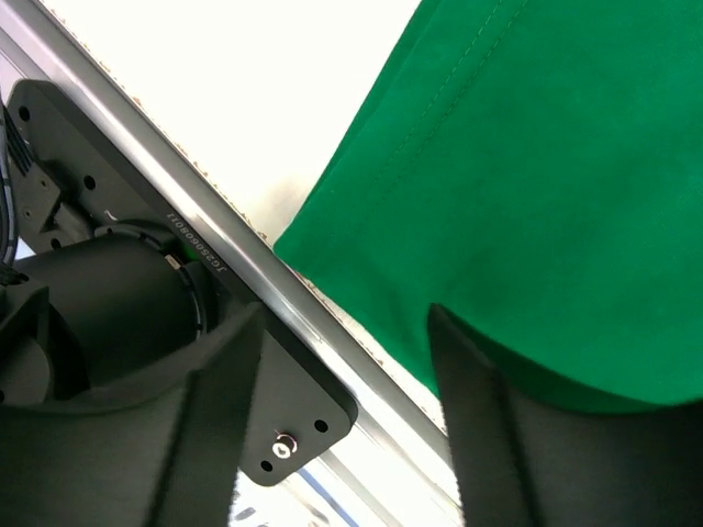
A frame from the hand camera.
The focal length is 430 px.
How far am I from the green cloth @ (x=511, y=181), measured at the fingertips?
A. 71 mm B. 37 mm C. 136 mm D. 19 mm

A.

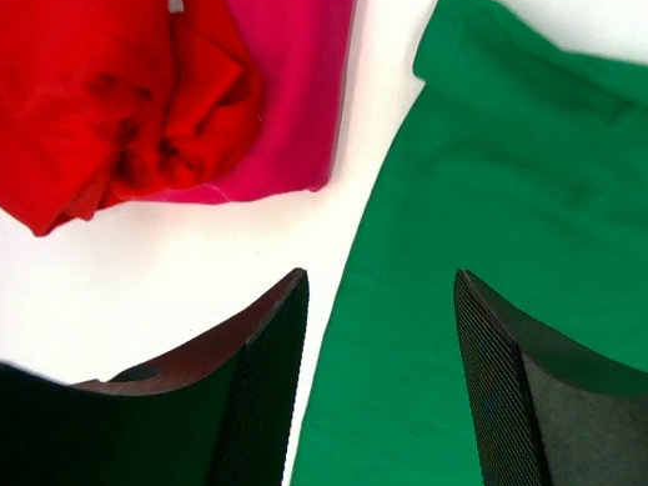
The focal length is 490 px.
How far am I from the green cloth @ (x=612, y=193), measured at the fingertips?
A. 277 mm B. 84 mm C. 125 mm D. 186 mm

D.

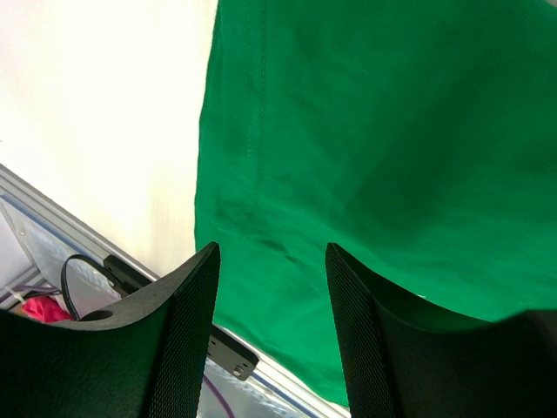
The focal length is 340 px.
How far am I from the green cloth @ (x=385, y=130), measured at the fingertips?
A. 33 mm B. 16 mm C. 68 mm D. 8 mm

C.

